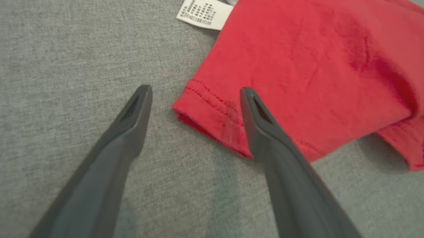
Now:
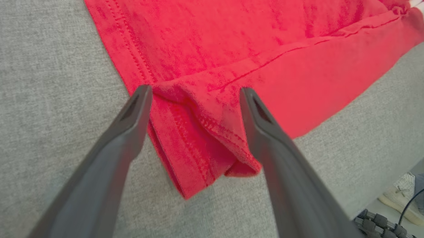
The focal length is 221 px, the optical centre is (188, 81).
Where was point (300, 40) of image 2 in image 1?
hidden
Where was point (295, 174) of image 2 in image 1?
on the gripper
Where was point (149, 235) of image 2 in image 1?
out of view
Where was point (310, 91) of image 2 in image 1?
hidden
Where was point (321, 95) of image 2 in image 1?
hidden
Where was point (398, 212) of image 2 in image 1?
out of view
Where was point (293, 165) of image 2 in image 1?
on the gripper
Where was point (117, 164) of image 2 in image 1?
on the gripper
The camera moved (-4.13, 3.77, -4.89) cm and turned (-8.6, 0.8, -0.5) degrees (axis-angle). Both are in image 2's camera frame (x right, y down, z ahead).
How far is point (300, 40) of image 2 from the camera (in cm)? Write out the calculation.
Match in image 1: hidden, so can't triangulate
Estimated depth ≈ 16.9 cm
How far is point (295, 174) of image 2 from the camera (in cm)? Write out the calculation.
Match in image 1: it moves with the camera, so can't triangulate
Estimated depth ≈ 6.5 cm
